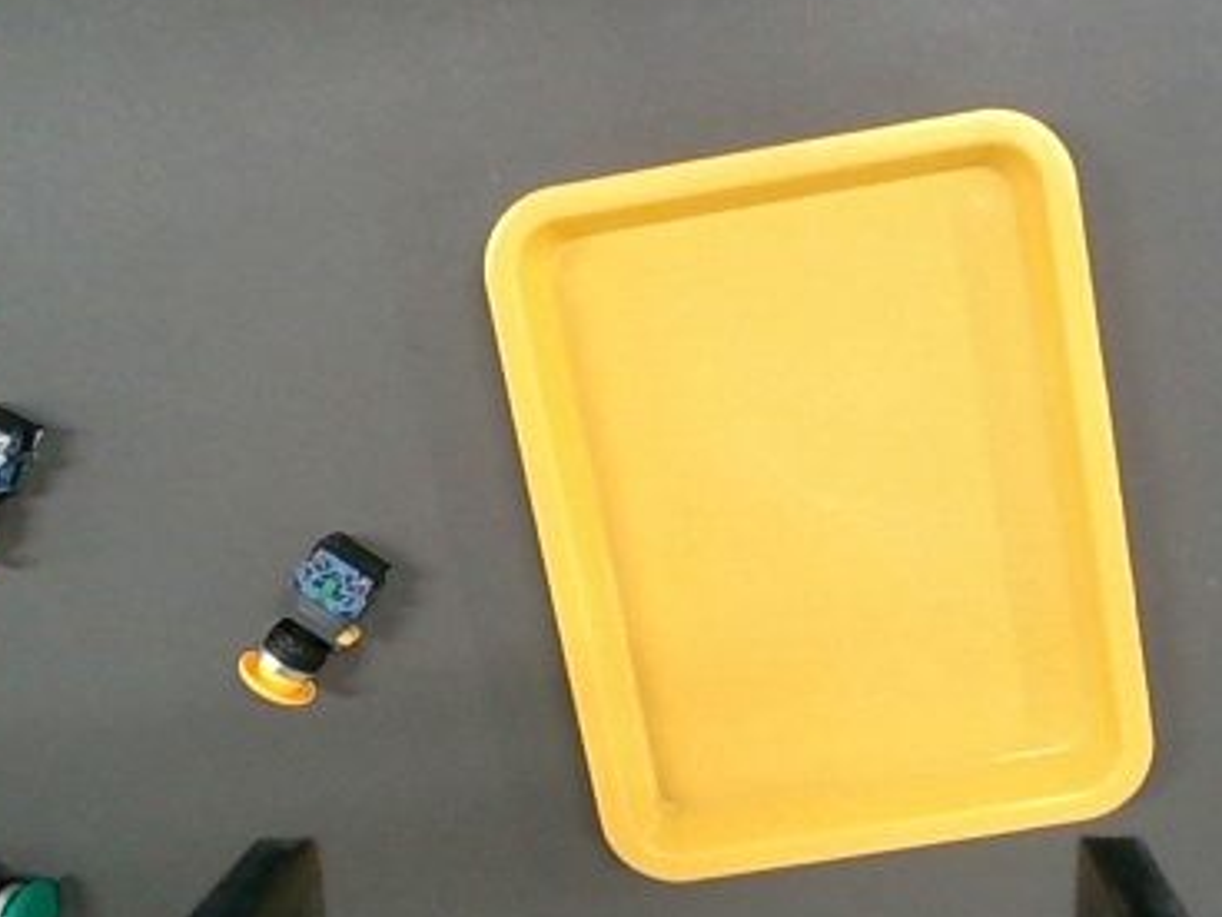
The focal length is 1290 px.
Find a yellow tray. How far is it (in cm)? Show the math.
Position in the image: (805, 367)
Edges: (769, 152), (879, 848)
Size in the image = √((879 − 769)² + (848 − 152)²) = 705 px
True size ≈ 33.2 cm
Depth = focal length × true size ÷ size in the image = 1290 × 33.2 ÷ 705 = 60.7 cm
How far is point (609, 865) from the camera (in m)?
0.653
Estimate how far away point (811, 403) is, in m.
0.608
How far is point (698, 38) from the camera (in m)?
0.584
